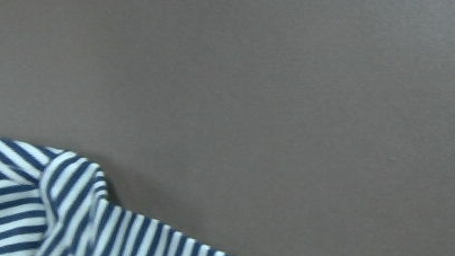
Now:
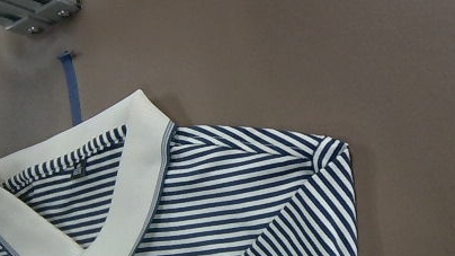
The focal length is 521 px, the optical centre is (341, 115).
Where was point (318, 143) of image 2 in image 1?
[48, 161]
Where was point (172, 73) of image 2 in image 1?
out of view
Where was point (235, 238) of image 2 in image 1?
out of view
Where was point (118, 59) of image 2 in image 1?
out of view
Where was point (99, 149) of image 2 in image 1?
out of view
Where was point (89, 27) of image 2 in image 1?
out of view
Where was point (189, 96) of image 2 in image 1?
out of view
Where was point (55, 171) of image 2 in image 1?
out of view
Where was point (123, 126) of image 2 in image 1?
out of view
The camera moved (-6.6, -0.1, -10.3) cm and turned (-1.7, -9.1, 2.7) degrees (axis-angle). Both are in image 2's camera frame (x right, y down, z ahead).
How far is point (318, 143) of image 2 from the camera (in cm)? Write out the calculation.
Same point in image 1: (48, 161)
Lens distortion: small
With the camera's turn undone = (48, 161) rotated by (1.7, 9.1, -2.7) degrees = (151, 154)
Disparity in x = 151 - 318 = -167 px
Pixels from centre = 151 - 341 = -190 px
Depth = (focal length * move right - pixels from centre * move ahead) / disparity = (521 * (-6.6) - (-190) * (-10.3)) / (-167) = (-3438.6 - 1957) / (-167) = -5395.6 / (-167) = 32.3 cm
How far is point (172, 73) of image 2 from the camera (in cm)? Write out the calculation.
Same point in image 1: out of view, so can't triangulate
Estimated depth ~ 38.7 cm
